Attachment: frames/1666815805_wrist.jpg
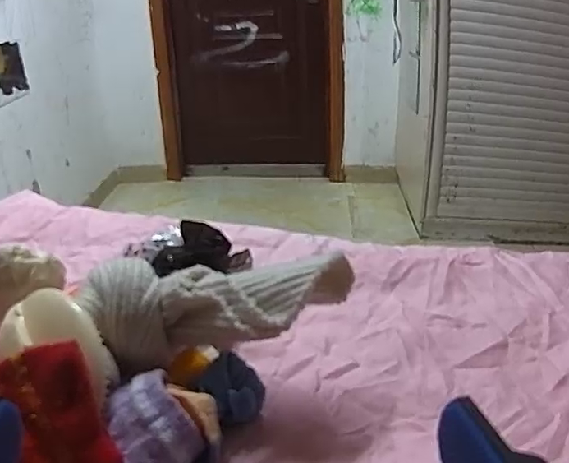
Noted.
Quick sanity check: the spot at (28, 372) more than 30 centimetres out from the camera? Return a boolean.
false
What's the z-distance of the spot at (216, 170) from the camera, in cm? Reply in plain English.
262 centimetres, roughly.
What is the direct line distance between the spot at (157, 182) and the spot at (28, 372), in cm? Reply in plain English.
248 centimetres or so.
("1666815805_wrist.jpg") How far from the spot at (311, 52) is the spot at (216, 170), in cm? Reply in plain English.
Around 79 centimetres.
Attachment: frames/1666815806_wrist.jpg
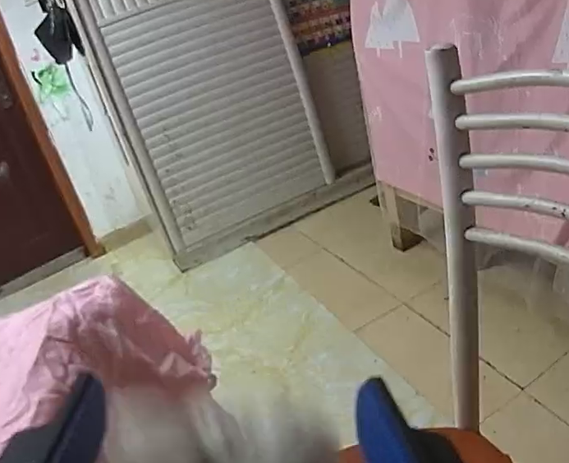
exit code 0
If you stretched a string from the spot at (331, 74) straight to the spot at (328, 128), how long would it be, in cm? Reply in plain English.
I get 24 centimetres.
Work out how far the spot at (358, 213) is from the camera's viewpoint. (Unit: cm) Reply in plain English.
It's about 208 centimetres away.
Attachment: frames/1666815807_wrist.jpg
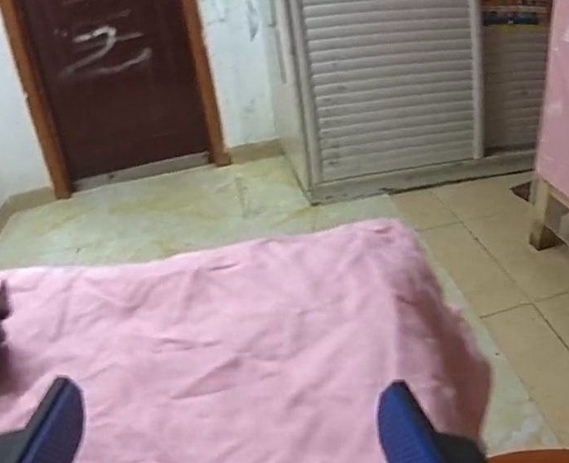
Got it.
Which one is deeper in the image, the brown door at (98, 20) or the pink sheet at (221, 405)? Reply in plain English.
The brown door is more distant.
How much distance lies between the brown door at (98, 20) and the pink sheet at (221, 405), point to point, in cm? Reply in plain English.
They're about 231 centimetres apart.
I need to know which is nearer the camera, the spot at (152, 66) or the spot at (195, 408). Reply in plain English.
Going with the spot at (195, 408).
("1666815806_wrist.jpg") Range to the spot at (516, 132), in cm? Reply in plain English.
108 centimetres from the camera.
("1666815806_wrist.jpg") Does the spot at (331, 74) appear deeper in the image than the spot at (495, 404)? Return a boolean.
true
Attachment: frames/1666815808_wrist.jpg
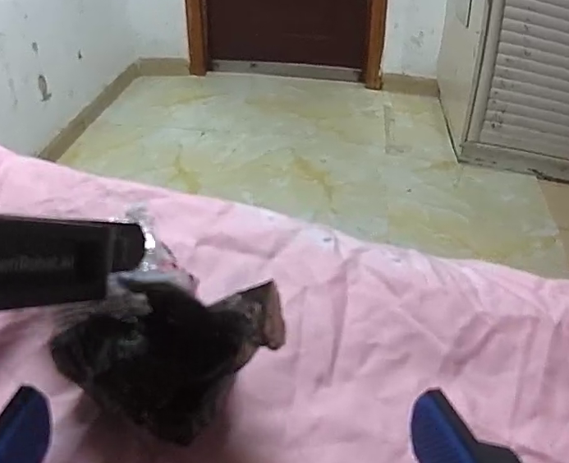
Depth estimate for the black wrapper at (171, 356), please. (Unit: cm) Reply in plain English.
About 14 centimetres.
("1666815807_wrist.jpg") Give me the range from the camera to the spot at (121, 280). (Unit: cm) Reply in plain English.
It's 32 centimetres away.
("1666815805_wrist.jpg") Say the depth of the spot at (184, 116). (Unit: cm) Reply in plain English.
Somewhere near 249 centimetres.
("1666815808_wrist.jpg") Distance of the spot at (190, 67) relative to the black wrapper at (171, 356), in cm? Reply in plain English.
Around 238 centimetres, point to point.
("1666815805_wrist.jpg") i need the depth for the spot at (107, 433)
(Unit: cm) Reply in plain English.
18 centimetres from the camera.
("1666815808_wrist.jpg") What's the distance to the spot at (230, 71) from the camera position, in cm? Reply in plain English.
I'd say 237 centimetres.
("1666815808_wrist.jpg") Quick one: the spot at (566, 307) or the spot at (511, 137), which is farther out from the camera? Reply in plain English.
Probably the spot at (511, 137).
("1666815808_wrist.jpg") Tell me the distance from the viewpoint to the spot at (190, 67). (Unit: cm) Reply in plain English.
Estimated at 233 centimetres.
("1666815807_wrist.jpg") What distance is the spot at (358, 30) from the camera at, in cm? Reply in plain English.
I'd say 171 centimetres.
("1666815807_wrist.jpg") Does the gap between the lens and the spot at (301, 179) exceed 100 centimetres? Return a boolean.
true
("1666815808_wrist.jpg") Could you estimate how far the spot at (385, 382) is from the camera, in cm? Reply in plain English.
Around 18 centimetres.
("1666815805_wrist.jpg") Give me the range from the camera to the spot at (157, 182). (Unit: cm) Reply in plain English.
Close to 256 centimetres.
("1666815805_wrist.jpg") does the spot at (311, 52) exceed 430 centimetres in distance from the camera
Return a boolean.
false
